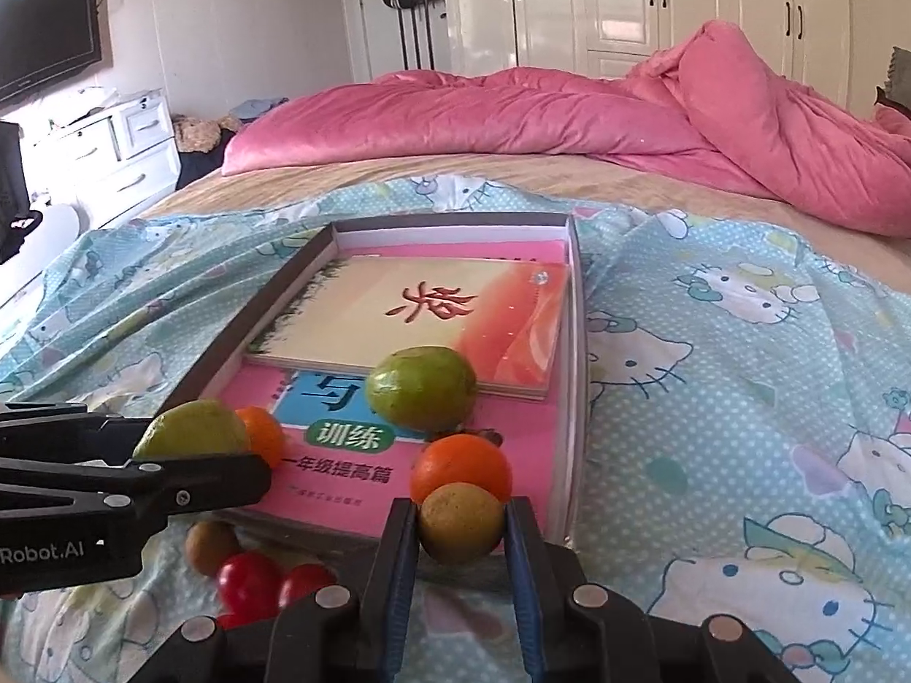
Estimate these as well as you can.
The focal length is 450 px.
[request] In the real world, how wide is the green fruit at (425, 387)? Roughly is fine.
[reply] 6 cm.
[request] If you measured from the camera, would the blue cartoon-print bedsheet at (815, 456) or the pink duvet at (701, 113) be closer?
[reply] The blue cartoon-print bedsheet.
